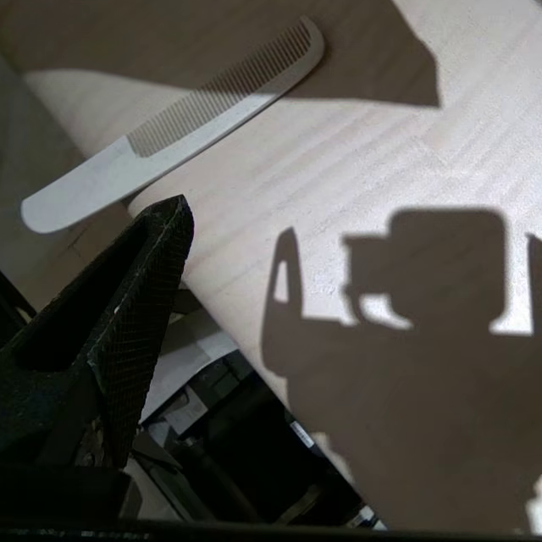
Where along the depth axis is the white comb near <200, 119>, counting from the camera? about 24 centimeters
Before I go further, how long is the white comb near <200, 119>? about 16 centimeters
